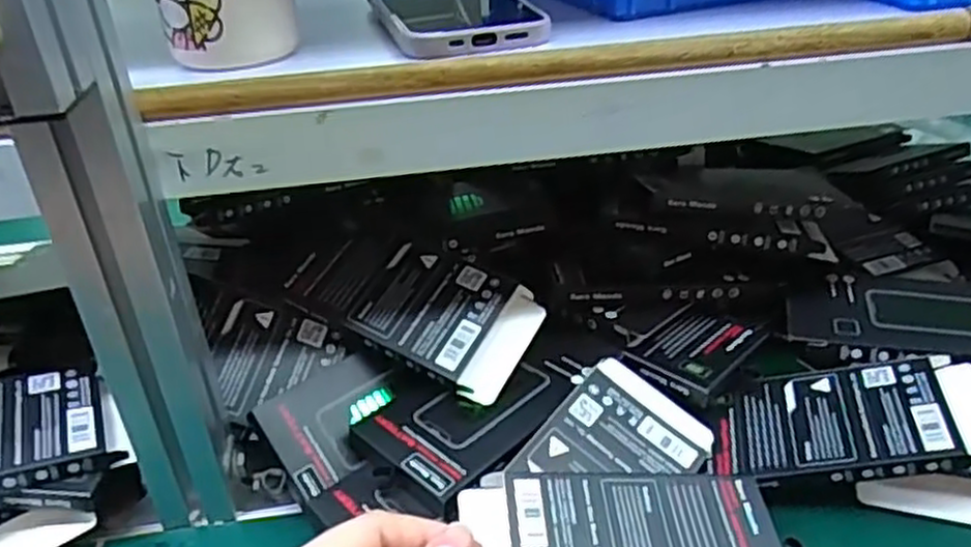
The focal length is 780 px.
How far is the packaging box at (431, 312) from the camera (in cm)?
47.7
